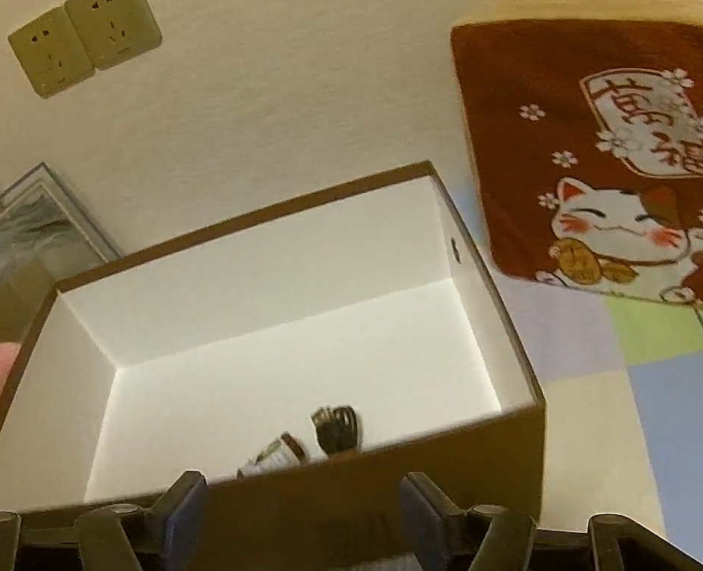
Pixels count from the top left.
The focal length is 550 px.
**Depth estimate for the checked tablecloth at pixel (679, 417), please. In mm, please.**
Around 324 mm.

**Compute the depth of the point at (207, 548) in camera coordinates. In mm, please.**
Around 278 mm.

**Estimate how far from the lens the point at (643, 397) is. In mm, please.**
Around 346 mm.

**Checking: how far is the point at (33, 227) from my camera right now? In mm, please.**
Around 571 mm.

**Estimate the camera's range to the point at (128, 13). In mm, please.**
Around 494 mm.

**Figure out whether the point at (367, 471) or the point at (167, 35) is nearer the camera.**
The point at (367, 471).

